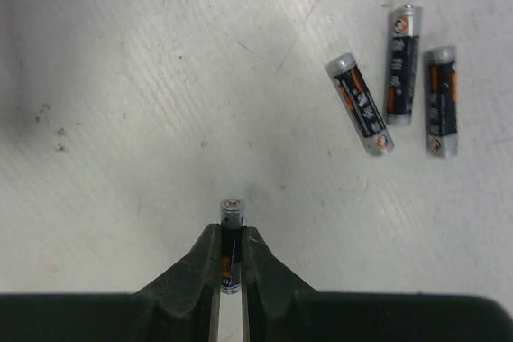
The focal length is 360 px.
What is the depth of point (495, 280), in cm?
17.2
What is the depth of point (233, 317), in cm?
19.0
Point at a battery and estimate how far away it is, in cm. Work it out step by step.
Location: (343, 69)
Opposite edges: (337, 58), (384, 153)
Size in the image = sqrt((384 - 337)^2 + (153 - 58)^2) = 106 px
Physical size: about 4.2 cm
Depth = focal length * physical size / size in the image = 360 * 4.2 / 106 = 14.3 cm
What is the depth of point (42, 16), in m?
0.140
